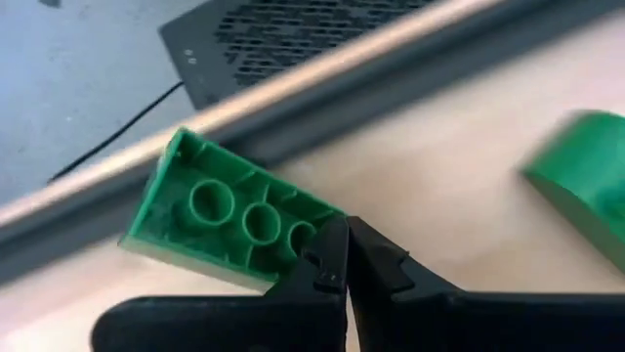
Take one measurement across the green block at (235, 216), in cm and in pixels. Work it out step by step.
Real size ≈ 3.2 cm
Endpoints: (212, 265), (260, 168)
Size in pixels = √((260 - 212)² + (265 - 168)²) = 108 px
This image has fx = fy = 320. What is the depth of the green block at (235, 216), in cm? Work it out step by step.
Depth = focal length × real size / size in pixels = 320 × 3.2 / 108 = 9.5 cm
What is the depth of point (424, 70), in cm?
11.0
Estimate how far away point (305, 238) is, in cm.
10.9
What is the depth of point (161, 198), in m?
0.091
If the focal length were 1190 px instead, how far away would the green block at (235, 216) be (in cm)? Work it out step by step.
Depth = focal length × real size / size in pixels = 1190 × 3.2 / 108 = 35.3 cm
